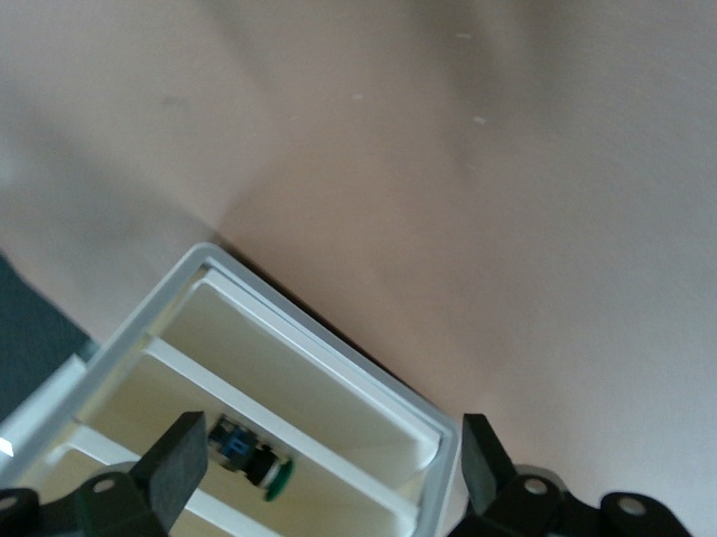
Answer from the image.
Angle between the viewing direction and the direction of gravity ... 51 degrees
